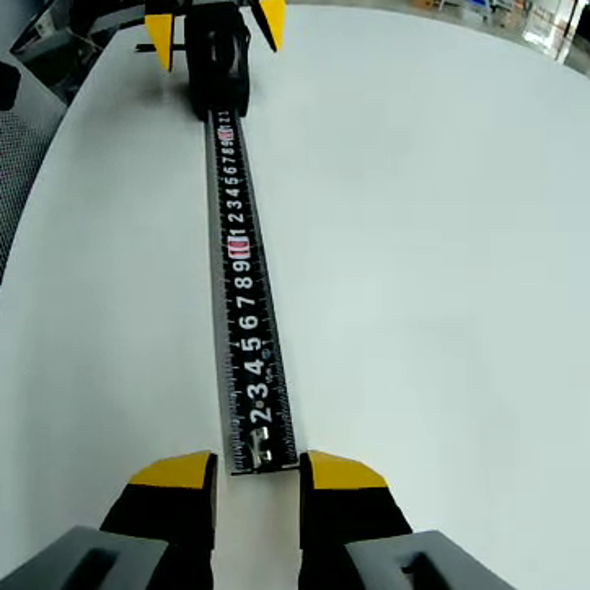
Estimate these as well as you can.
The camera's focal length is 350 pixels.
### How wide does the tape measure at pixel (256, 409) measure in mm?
25

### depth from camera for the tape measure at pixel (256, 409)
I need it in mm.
131

